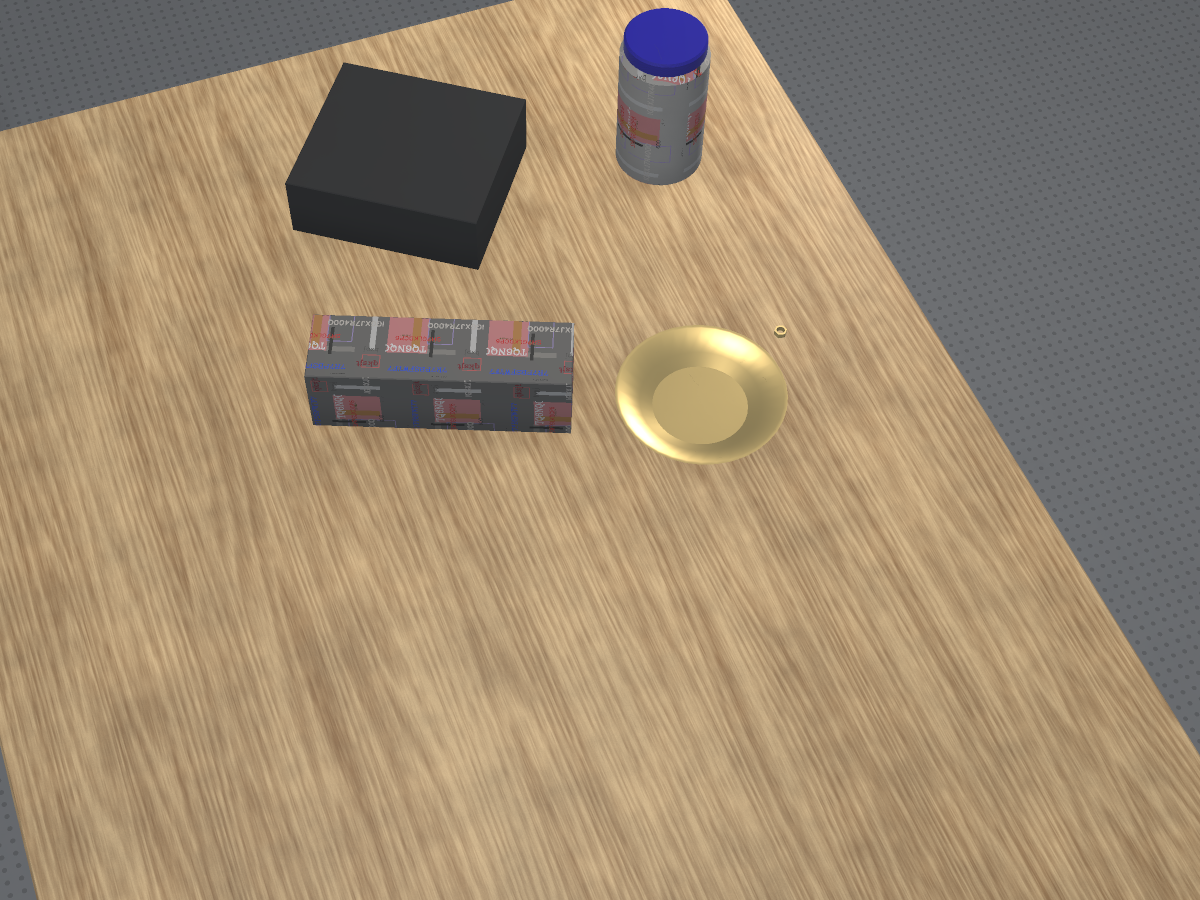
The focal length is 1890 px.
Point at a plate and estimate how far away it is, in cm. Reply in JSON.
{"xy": [701, 394], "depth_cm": 157.5}
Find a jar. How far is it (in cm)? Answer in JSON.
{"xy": [662, 96], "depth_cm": 161.3}
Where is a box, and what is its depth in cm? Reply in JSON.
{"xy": [440, 373], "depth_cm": 150.2}
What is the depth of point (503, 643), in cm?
144.2
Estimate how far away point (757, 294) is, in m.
1.643
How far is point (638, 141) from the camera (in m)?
1.667
